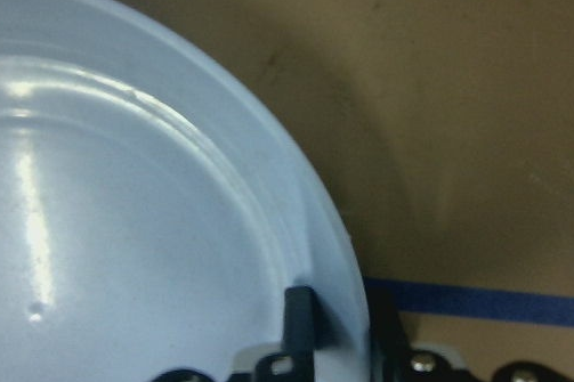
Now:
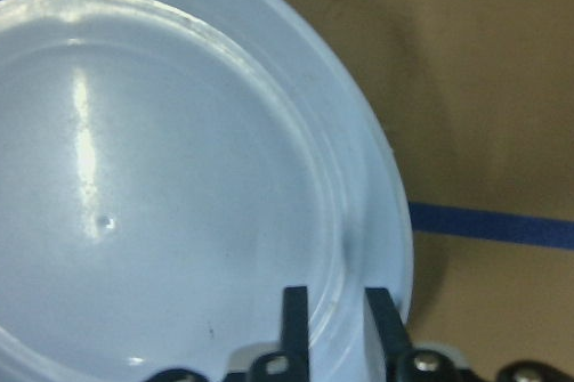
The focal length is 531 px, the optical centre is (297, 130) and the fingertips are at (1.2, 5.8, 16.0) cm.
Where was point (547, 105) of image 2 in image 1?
[492, 171]
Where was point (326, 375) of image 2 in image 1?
out of view
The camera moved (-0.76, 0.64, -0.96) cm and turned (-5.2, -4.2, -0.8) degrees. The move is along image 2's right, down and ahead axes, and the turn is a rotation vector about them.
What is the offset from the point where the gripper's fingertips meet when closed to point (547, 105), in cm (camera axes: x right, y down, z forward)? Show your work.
Same point in image 1: (492, 171)
Lens distortion: small
Without the rotation = (492, 171) rotated by (5.2, 4.2, 0.8) degrees = (537, 126)
Parallax in y = 126 - 105 = 21 px
Pixels from centre = 126 - 130 = -4 px
Depth = (focal length · move down - pixels from centre · move ahead) / parallax = (531 · 0.64 - (-4) · (-0.96)) / 21 = (339.84 - 3.84) / 21 = 336 / 21 = 16.0 cm
Right of the camera = (x - centre x) · depth / focal length = (547 - 297) · 16.0 / 531 = 7.5 cm
Down from the camera = (y - centre y) · depth / focal length = (105 - 130) · 16.0 / 531 = -0.8 cm
Offset = (right, down, depth) - fingertips = (7.5, -0.8, 16.0) - (1.2, 5.8, 16.0) = (6.3, -6.6, 0.0) cm
Between the fingers? no
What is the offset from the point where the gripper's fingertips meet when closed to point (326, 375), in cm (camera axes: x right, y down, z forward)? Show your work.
Same point in image 1: out of view, so can't triangulate
Depth ≈ 17.9 cm
Right of the camera = (x - centre x) · depth / focal length = (326 - 297) · 17.9 / 531 = 1.0 cm
Down from the camera = (y - centre y) · depth / focal length = (375 - 130) · 17.9 / 531 = 8.3 cm
Offset = (right, down, depth) - fingertips = (1.0, 8.3, 17.9) - (1.2, 5.8, 16.0) = (-0.2, 2.5, 1.9) cm
Between the fingers? no
